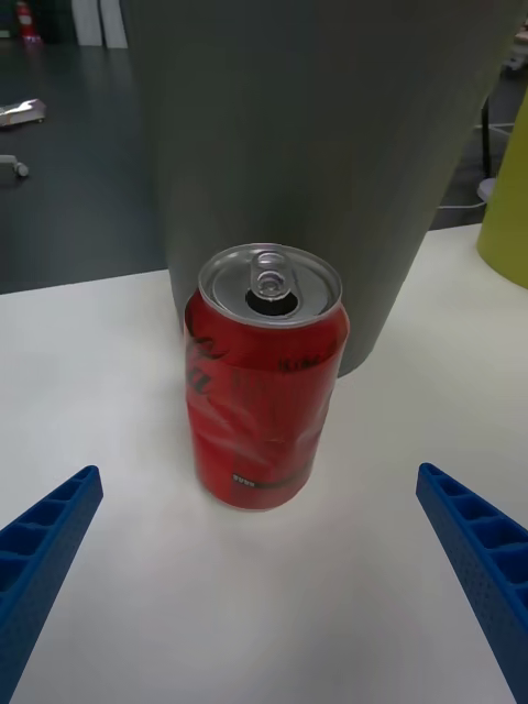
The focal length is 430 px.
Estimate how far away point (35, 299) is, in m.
0.331
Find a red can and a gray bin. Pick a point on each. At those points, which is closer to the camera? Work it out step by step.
Red can: pixel (265, 380), depth ≈ 15.4 cm
Gray bin: pixel (309, 133), depth ≈ 17.4 cm
Comparison: 15.4 < 17.4
Answer: red can
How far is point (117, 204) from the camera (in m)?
1.915
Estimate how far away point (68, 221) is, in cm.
177.1
